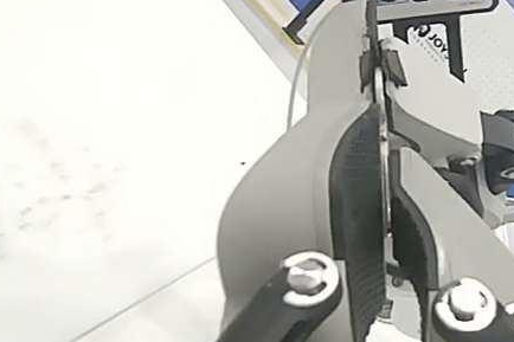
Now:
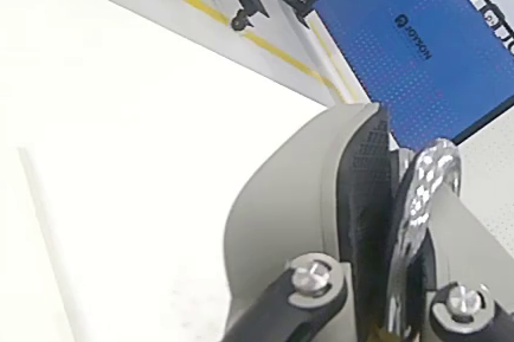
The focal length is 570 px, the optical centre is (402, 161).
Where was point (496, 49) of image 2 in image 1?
out of view
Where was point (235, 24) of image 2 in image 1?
out of view
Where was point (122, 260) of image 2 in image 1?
out of view
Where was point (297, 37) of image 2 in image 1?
out of view
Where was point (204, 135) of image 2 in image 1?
out of view
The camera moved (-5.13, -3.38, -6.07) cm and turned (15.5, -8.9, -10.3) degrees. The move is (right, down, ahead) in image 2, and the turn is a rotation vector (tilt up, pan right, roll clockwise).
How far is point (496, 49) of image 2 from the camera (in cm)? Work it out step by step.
In image 1: out of view, so can't triangulate
Depth by eye ≈ 352.1 cm
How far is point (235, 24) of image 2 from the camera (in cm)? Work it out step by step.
In image 1: out of view, so can't triangulate
Depth by eye ≈ 282.3 cm
